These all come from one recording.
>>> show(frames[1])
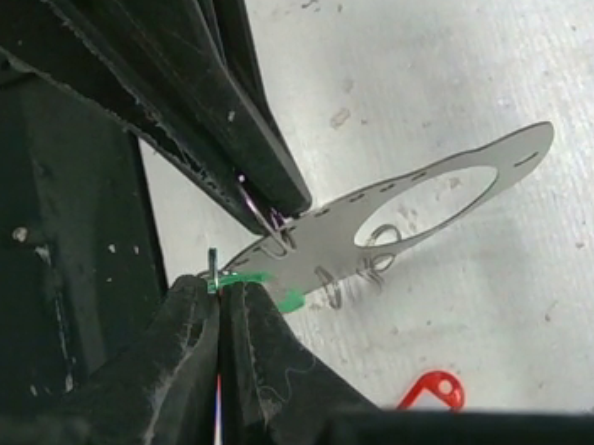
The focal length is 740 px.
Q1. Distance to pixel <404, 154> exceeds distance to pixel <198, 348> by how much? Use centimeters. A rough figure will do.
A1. 24 cm

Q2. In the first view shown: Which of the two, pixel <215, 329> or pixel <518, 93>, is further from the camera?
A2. pixel <518, 93>

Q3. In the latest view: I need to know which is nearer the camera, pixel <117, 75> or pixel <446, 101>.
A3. pixel <117, 75>

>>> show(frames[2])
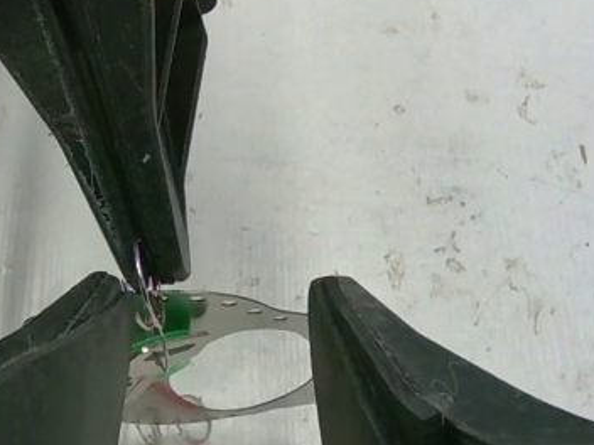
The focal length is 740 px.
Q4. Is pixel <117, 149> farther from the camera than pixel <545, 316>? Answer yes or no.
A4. no

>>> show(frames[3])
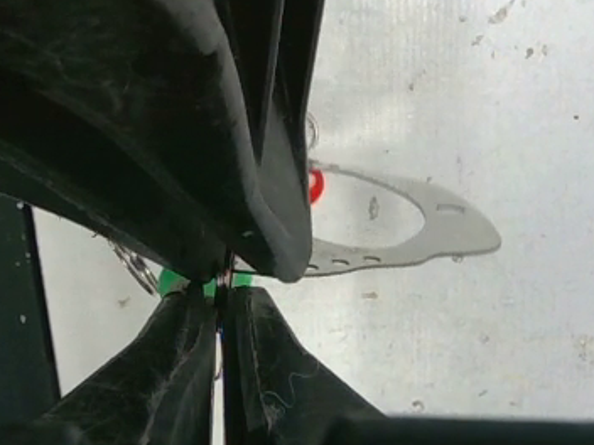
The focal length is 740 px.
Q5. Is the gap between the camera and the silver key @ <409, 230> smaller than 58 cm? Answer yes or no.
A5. yes

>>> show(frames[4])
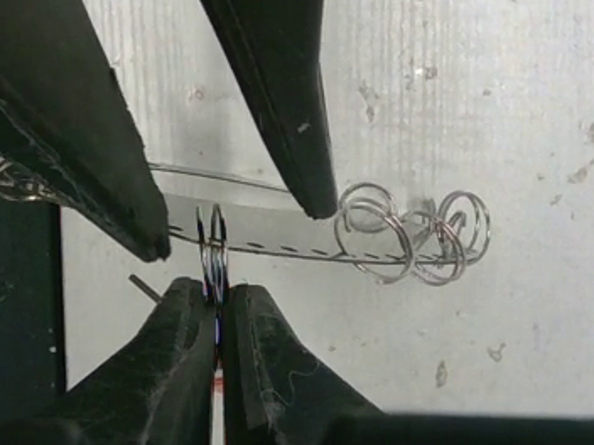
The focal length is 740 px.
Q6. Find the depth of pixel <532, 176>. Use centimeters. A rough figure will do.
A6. 30 cm

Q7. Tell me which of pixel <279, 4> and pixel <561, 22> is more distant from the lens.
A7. pixel <561, 22>

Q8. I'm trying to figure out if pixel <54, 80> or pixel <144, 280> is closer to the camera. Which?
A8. pixel <54, 80>

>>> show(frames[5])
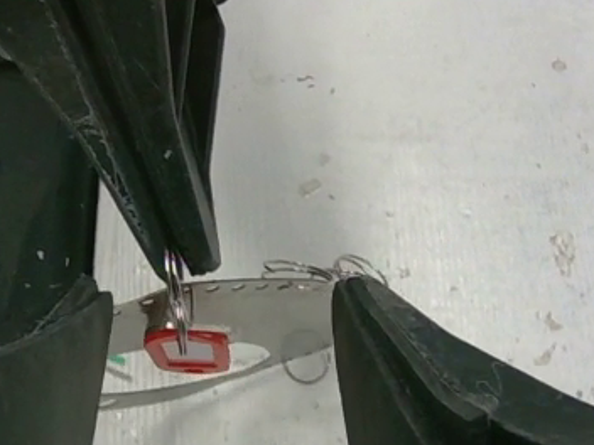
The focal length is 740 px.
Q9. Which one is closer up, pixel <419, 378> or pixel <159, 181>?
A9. pixel <419, 378>

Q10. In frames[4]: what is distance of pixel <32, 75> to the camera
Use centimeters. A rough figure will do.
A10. 10 cm

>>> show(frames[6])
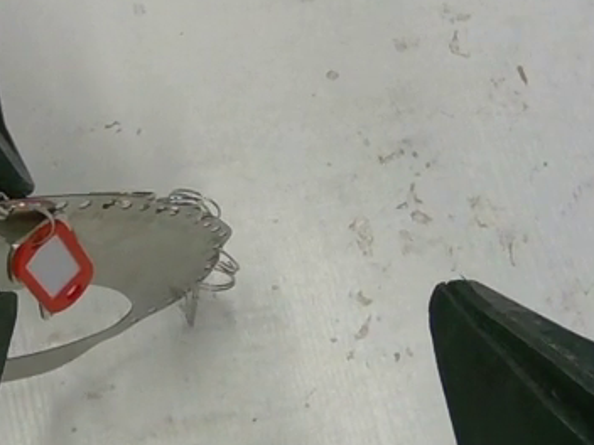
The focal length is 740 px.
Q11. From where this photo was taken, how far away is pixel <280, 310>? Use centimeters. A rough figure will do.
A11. 37 cm

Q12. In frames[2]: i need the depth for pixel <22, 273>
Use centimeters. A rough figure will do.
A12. 36 cm

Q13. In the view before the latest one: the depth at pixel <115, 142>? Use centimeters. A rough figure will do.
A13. 16 cm

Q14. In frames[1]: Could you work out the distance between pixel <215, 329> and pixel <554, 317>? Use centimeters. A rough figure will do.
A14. 24 cm

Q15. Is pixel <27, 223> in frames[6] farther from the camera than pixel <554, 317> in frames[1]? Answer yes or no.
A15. no

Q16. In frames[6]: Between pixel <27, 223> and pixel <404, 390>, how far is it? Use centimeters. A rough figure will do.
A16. 22 cm

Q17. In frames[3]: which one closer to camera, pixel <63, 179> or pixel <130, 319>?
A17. pixel <63, 179>

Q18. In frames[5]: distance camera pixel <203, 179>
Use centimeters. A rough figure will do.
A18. 19 cm

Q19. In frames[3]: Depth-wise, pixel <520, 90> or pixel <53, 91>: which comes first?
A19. pixel <53, 91>

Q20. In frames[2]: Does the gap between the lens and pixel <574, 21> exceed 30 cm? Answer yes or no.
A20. yes

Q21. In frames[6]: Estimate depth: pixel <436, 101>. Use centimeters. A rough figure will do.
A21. 43 cm

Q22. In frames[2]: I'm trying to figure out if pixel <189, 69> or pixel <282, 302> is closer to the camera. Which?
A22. pixel <189, 69>

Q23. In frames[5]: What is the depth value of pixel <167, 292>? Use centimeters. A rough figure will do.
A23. 18 cm

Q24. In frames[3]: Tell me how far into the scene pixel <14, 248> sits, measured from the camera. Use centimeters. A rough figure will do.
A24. 34 cm

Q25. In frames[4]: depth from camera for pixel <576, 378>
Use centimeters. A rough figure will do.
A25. 31 cm

